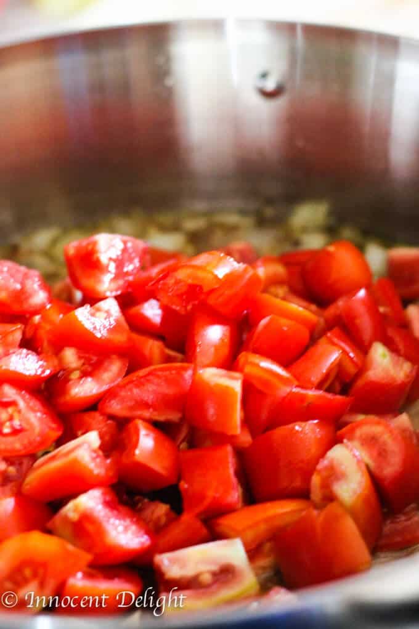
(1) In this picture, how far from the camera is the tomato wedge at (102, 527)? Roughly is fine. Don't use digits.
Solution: Thirty-four centimetres
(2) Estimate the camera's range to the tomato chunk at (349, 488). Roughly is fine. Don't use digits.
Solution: Thirty-five centimetres
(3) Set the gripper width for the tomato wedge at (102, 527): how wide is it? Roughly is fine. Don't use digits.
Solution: Two centimetres
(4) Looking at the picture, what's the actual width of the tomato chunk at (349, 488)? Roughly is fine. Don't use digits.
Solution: Two centimetres
